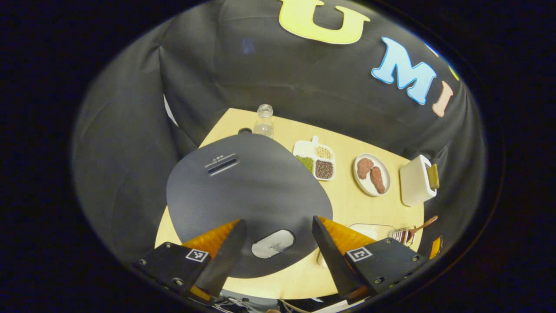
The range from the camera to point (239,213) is 18.0 centimeters.
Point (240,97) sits 57.9 centimeters from the camera.
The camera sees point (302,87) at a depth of 50.2 centimeters.
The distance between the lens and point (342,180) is 49.1 centimeters.
